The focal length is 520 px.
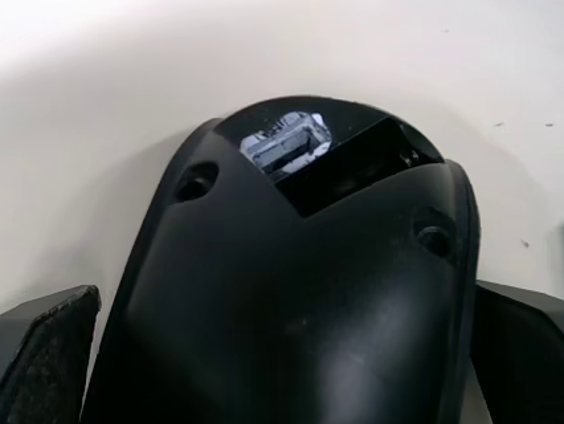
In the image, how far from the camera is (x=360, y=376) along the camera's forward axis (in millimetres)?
77

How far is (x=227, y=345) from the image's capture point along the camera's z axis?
79 mm

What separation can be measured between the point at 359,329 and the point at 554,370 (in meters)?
0.027

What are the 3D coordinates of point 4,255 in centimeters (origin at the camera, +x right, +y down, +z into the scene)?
(-6.5, 1.0, 11.5)

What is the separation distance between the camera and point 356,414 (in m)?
0.075

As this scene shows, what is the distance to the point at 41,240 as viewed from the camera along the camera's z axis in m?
0.117

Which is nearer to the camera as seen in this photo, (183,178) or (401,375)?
(401,375)

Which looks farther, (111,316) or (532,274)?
(532,274)

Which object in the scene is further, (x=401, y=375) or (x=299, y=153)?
(x=299, y=153)

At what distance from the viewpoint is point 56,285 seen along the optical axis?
0.366ft

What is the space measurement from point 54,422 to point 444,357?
6.0 centimetres

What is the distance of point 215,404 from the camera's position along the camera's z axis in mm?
75

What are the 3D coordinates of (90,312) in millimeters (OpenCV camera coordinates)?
(-37, 19, 96)

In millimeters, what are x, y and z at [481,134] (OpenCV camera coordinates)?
(48, -19, 132)

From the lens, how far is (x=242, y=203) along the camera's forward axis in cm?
9.2

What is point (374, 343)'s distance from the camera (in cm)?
7.9

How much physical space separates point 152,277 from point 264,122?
4.0cm

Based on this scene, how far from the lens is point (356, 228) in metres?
0.089

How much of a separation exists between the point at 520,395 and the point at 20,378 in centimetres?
7.5

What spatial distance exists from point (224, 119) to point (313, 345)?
0.177 feet

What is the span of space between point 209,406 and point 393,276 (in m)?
0.035
